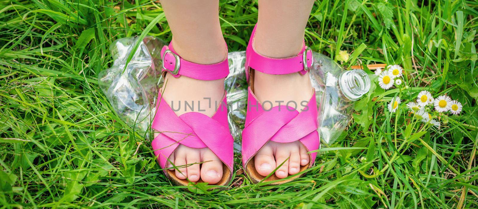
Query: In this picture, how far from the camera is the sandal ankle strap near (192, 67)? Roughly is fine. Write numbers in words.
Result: Three hundred eight millimetres
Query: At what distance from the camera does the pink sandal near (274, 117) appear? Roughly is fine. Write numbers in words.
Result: Three hundred fifteen millimetres
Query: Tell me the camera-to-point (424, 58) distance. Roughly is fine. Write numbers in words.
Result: Three hundred ninety millimetres
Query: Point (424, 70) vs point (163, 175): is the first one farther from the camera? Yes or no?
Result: Yes
